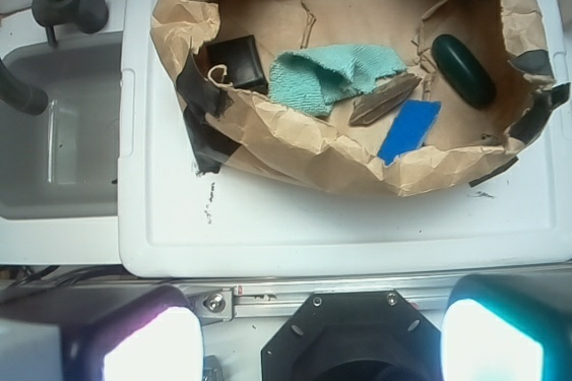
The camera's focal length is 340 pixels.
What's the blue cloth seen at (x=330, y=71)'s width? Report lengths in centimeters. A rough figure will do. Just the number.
5
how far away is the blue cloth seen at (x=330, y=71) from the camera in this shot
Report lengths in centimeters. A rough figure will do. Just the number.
27
